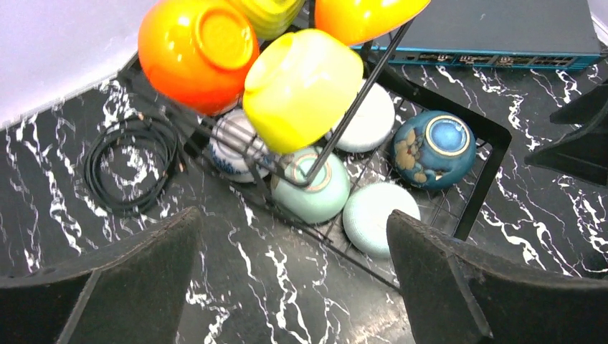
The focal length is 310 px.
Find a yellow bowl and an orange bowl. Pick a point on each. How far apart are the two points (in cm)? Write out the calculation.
Yellow bowl: pixel (302, 80), depth: about 22.7 cm
Orange bowl: pixel (197, 41), depth: about 24.1 cm
Difference in the image plane: about 9.0 cm
Depth difference = 24.1 - 22.7 = 1.4 cm
Total distance = sqrt(difference in the image plane^2 + depth difference^2) = sqrt(9.0^2 + 1.4^2) = 9.1 cm
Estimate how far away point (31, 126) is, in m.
0.547
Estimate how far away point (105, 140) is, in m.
0.529
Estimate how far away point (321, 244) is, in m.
0.477
